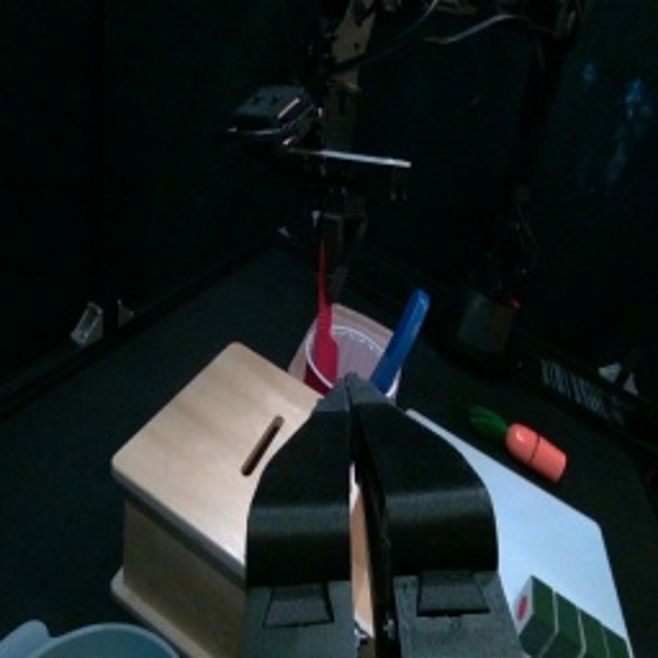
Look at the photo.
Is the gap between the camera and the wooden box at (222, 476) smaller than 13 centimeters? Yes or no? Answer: no
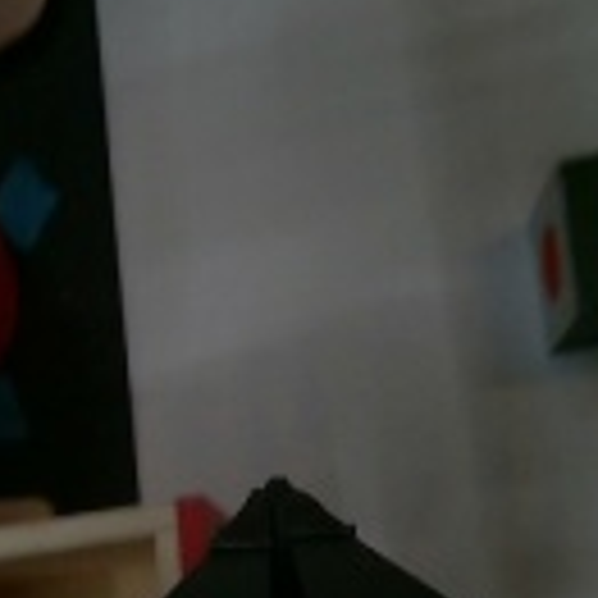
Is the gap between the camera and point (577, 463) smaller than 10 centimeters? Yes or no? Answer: no
